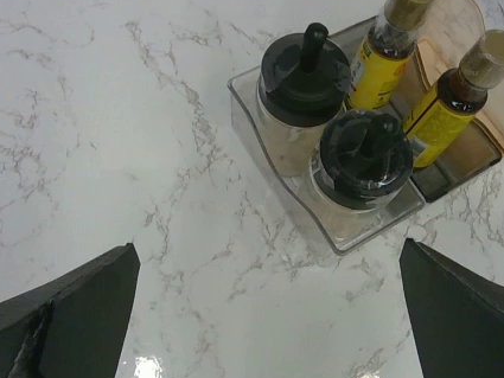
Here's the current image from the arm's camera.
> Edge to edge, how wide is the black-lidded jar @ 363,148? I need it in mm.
56
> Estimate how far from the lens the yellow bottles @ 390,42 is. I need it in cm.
32.2
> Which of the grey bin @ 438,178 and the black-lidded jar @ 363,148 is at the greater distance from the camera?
grey bin
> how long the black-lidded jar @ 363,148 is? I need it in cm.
8.3
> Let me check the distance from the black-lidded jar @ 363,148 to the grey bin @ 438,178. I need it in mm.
161
